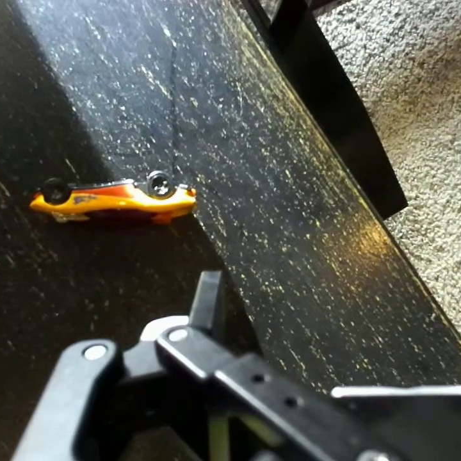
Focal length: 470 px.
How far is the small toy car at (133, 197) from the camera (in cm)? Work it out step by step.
True size ≈ 7.3 cm
Edges: (31, 197), (195, 197)
Size in the image = 195 - 31 = 164 px
Distance = focal length × true size / size in the image = 470 × 7.3 / 164 = 20.9 cm
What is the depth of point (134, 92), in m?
0.24
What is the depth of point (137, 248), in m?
0.24
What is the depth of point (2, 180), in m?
0.23
